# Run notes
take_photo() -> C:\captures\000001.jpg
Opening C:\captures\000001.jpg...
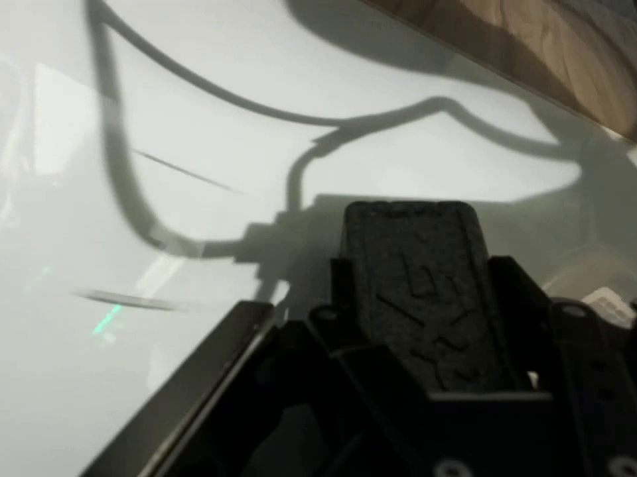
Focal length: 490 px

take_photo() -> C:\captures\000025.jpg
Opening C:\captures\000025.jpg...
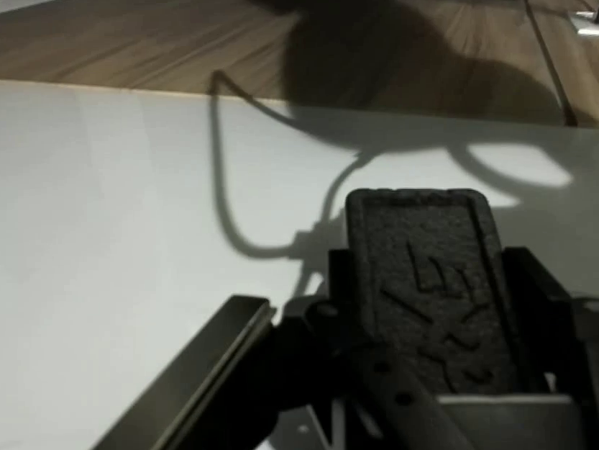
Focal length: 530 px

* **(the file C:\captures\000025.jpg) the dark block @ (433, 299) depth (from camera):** 5.8 inches.
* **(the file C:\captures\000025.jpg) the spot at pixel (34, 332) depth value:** 10.2 inches.
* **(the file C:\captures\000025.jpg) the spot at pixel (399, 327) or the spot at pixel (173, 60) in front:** The spot at pixel (399, 327).
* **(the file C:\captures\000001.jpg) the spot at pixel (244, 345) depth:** 4.3 inches.
